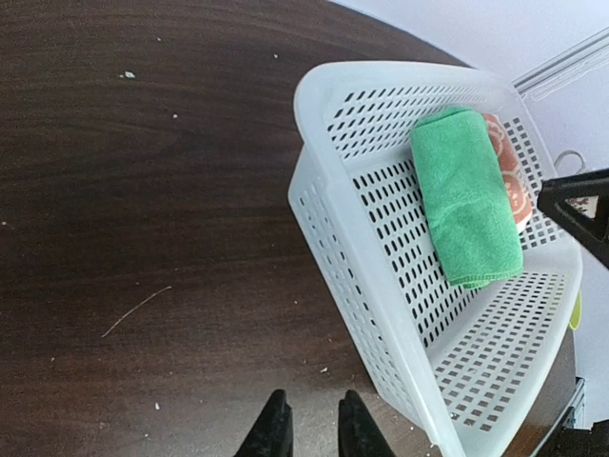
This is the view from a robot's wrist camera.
Operator: Quick check: how far is the plain green towel seen at x=464, y=205 from the basket seen at x=381, y=276?
Robot: Approx. 6.7 inches.
Operator: The plain green towel seen at x=464, y=205 — depth?
Robot: Approx. 10.1 inches.
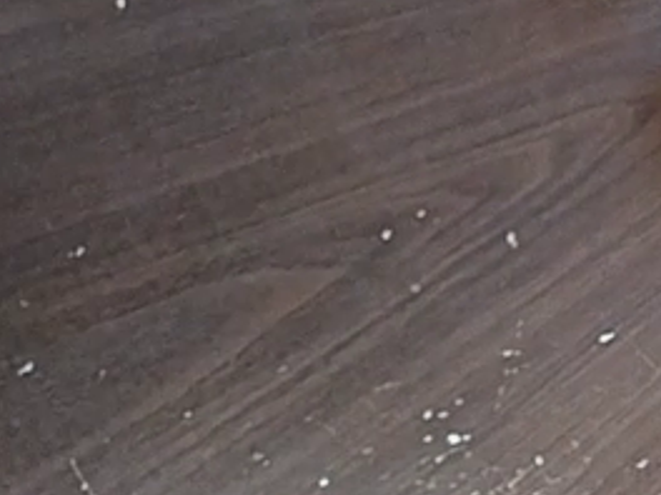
Operator: Quick check: how far is the surface at x=449, y=28 from the surface at x=404, y=443?
Robot: Approx. 8.4 inches.
Operator: The surface at x=619, y=33 — depth?
Robot: Approx. 18.9 inches.
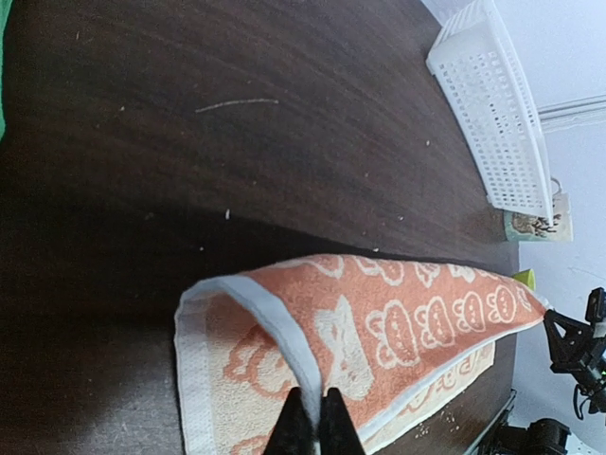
Operator: Quick check: how far is the surface at x=177, y=412 from the towel seen at x=398, y=322?
Robot: Approx. 5.5 inches.
Operator: The towel seen at x=398, y=322 — depth?
Robot: Approx. 7.6 inches.
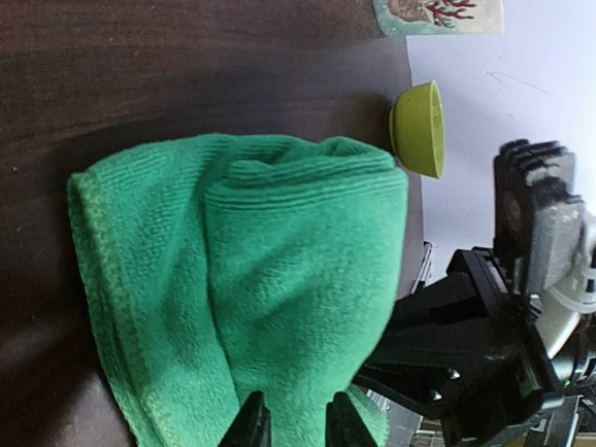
Operator: Quick check: how far is the green towel seen at x=266, y=279 from the surface at x=455, y=359?
Robot: Approx. 3.4 inches.
Operator: The green towel seen at x=266, y=279 — depth?
Robot: Approx. 4.0 inches.
